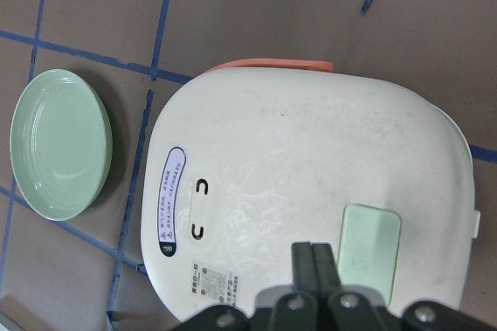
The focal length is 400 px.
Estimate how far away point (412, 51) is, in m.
0.348
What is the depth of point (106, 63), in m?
0.521
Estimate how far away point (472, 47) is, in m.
0.327
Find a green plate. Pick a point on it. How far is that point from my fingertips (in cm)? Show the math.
Where the fingertips would meet: pixel (312, 270), depth ≈ 16.0 cm
Green plate: pixel (61, 139), depth ≈ 55.1 cm
Ahead = object depth - fingertip depth = 55.1 - 16.0 = 39.1 cm
Right of the fingertips ≈ -31.6 cm
Down from the fingertips ≈ -3.2 cm
Distance = sqrt(ahead^2 + right^2 + down^2) = sqrt(39.1^2 + (-31.6)^2 + (-3.2)^2) = 50.4 cm
